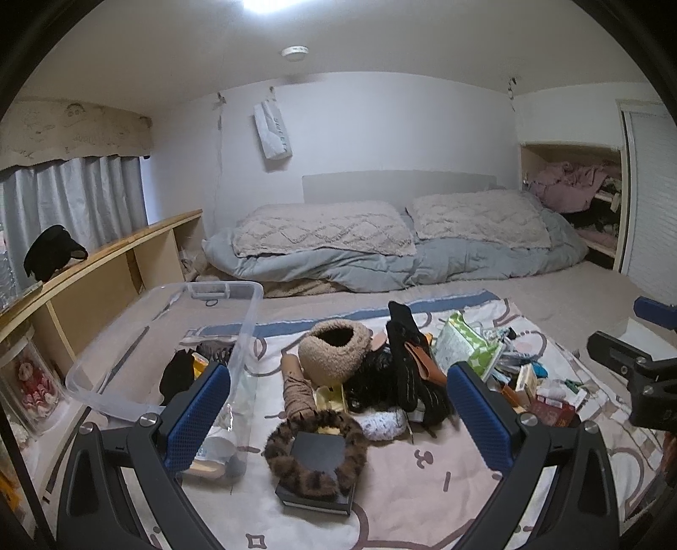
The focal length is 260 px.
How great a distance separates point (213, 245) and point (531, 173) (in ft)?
5.943

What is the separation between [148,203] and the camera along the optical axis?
3.741 ft

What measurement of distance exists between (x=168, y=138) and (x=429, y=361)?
153.9cm

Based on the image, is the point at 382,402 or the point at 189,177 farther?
the point at 189,177

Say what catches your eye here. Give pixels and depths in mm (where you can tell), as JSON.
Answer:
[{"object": "black box", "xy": [315, 504], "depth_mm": 239}, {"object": "furry brown ring", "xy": [315, 455]}, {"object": "clear plastic bin", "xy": [250, 322]}, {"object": "fluffy tan slipper", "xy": [334, 353], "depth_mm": 448}]

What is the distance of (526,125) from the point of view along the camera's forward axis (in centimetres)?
102.6

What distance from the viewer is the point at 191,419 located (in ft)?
0.243

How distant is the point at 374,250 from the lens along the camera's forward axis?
35.75 inches

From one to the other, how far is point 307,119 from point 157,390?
1.265 meters

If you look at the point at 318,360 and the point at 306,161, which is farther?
the point at 306,161

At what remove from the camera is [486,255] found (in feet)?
2.949

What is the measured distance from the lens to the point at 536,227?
2.905 ft

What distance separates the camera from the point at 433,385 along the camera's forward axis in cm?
37.1

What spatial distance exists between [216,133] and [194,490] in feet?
4.630

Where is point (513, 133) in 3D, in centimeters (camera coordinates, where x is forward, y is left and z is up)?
(113.0, -112.4, 99.1)

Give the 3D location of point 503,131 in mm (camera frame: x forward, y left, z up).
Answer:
(1130, -1036, 977)

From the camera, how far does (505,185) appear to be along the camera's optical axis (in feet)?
4.195

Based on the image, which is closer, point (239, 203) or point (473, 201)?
point (473, 201)
